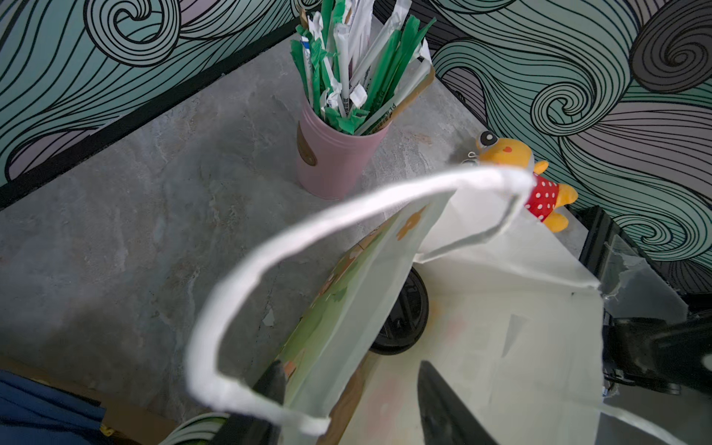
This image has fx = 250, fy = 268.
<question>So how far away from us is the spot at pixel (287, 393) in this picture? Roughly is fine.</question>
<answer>12 centimeters</answer>
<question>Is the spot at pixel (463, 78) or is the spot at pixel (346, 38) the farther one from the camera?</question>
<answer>the spot at pixel (463, 78)</answer>
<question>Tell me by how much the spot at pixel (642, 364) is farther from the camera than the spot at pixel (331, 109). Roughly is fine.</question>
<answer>11 centimeters</answer>
